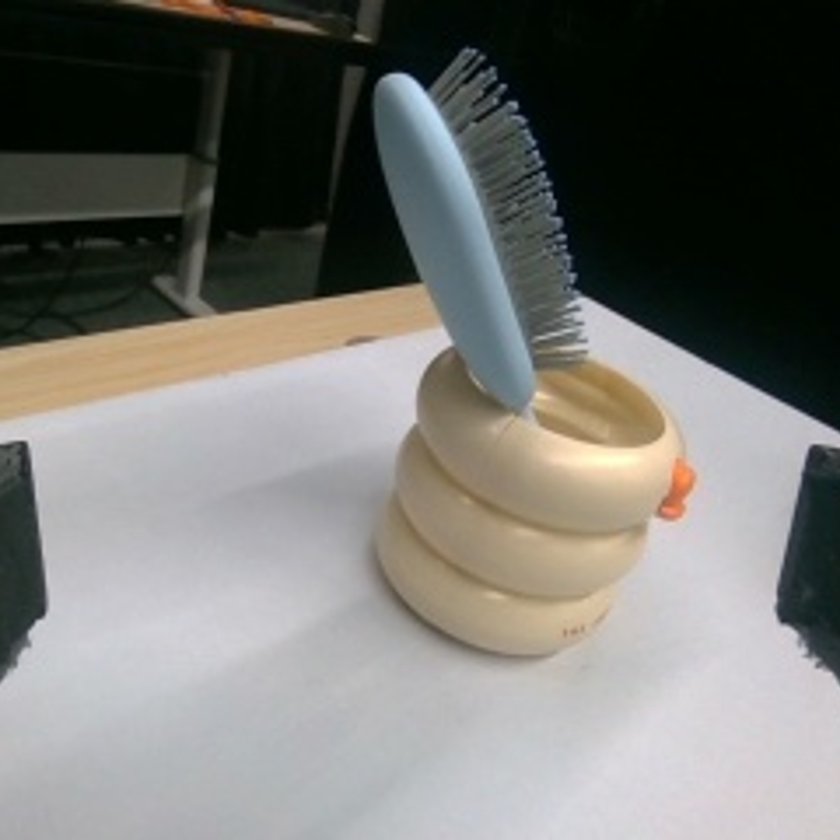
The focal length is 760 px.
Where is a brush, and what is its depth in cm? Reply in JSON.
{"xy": [460, 148], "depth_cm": 21.2}
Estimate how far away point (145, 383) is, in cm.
44.3
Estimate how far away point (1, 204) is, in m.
1.564
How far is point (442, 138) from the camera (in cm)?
20.4
